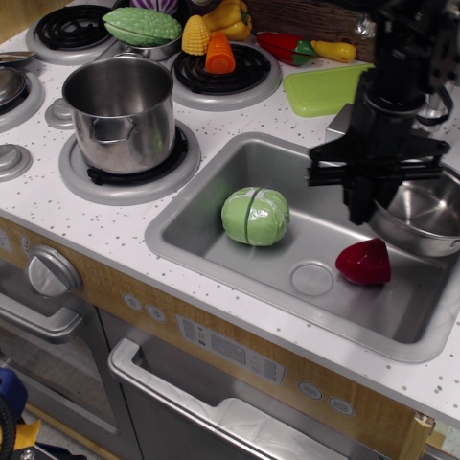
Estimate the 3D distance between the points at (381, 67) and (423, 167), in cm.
9.7
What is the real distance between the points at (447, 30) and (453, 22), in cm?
0.7
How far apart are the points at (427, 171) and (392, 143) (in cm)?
4.9
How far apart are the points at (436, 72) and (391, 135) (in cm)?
5.3
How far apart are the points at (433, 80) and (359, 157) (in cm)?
7.2
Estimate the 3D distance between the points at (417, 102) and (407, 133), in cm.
2.5
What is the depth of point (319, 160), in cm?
41.6
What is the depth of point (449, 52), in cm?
35.8
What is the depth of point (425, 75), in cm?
36.6
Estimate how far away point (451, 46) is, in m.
0.355
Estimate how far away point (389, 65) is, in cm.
36.7
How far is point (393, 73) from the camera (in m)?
0.367
